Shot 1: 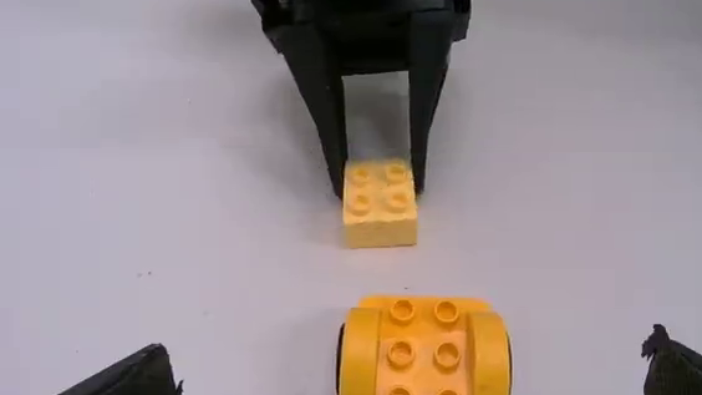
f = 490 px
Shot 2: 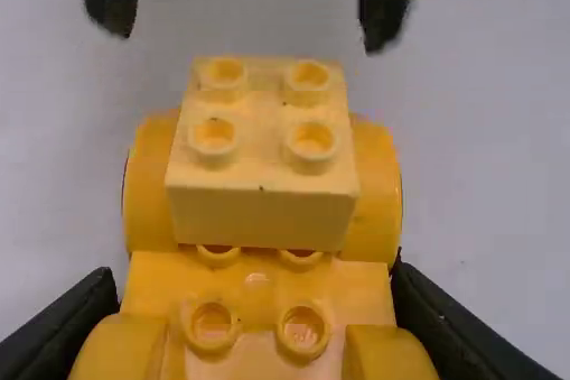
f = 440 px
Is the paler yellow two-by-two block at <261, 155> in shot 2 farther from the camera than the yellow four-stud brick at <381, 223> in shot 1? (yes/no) No.
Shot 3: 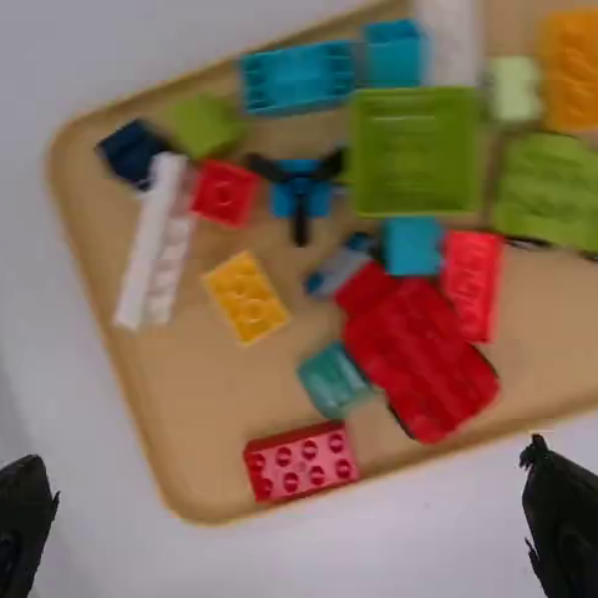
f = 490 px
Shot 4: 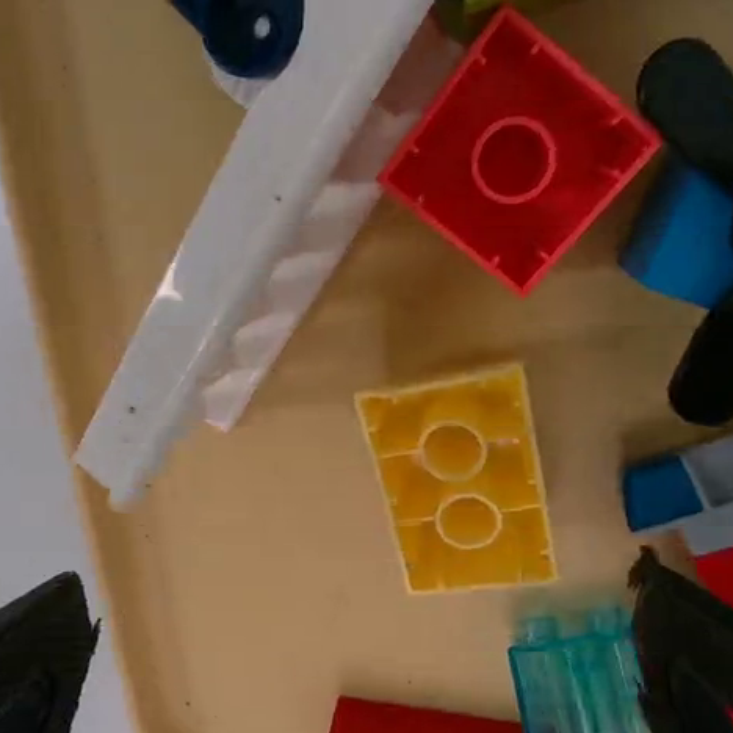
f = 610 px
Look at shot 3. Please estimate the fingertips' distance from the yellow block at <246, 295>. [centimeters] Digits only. 18.9
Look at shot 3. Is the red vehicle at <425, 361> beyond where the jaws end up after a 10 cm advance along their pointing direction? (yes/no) Yes.
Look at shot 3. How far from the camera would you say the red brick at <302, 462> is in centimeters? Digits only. 28.7
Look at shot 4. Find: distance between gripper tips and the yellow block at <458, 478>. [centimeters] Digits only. 3.5
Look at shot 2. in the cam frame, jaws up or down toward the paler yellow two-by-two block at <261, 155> up
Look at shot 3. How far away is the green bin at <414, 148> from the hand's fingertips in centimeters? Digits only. 21.9
